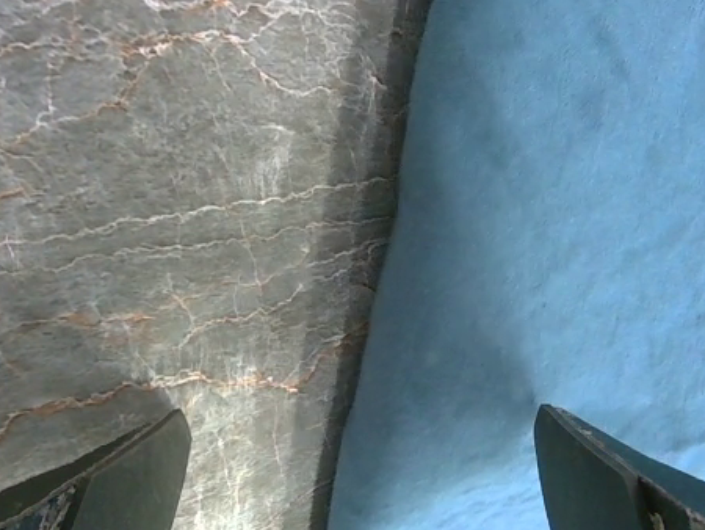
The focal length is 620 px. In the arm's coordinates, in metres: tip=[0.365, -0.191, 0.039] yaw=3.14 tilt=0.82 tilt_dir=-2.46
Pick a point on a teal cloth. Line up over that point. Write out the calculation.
Teal cloth: pixel (583, 203)
Where the gripper would land: (287, 381)
Error right in the picture ≈ 0.070 m
Error up in the picture ≈ 0.047 m
Picture right, in the arm's axes = (cos(yaw), sin(yaw)) = (cos(3.14), sin(3.14)) = (-1.000, 0.002)
Picture up, in the arm's axes = (-sin(yaw), cos(yaw)) = (-0.002, -1.000)
Move = error right × picture right + error up × picture up = 0.070 × (-1.000, 0.002) + 0.047 × (-0.002, -1.000) = (-0.070, -0.047) m
Target = tip + move = (0.365, -0.191) + (-0.070, -0.047) = (0.295, -0.238) m
Length of the move = √((-0.070)² + (-0.047)²) = 0.084 m
Lined up before moving (within 0.02 m)? 0.084 ≥ 0.02, so no
